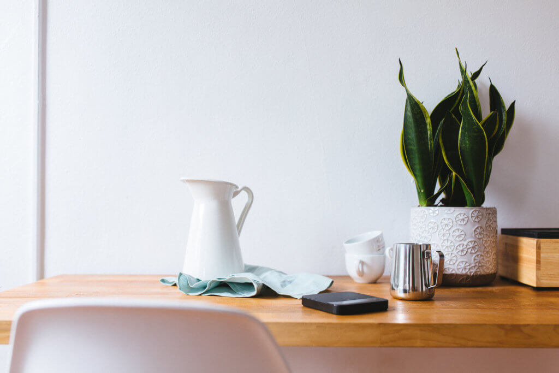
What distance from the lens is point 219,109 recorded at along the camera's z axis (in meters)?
1.17

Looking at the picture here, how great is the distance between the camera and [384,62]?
116 centimetres

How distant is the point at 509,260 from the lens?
3.32 feet

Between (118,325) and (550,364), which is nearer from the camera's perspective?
(118,325)

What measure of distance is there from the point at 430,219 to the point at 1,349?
114 cm

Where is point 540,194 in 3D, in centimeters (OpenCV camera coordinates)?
(68, 2, 115)

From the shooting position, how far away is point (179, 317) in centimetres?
38

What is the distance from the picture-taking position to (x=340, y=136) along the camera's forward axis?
116cm

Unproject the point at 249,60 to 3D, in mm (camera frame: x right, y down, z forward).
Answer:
(-80, -336, 1171)

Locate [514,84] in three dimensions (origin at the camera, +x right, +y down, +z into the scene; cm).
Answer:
(62, -27, 115)

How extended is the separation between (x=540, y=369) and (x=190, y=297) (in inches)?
36.0

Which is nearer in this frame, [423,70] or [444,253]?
[444,253]

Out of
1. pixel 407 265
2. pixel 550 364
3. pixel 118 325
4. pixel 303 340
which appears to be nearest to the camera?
pixel 118 325

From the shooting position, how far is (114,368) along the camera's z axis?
1.34 ft

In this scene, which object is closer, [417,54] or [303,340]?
[303,340]

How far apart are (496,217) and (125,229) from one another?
92 centimetres

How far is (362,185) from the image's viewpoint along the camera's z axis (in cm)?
116

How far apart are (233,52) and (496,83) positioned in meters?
0.70

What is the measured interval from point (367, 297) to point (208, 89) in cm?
71

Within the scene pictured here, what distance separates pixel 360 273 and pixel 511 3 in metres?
0.83

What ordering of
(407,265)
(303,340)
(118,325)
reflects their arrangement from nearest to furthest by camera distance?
(118,325), (303,340), (407,265)

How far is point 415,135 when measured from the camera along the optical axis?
0.98 m

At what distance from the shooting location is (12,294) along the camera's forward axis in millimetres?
832
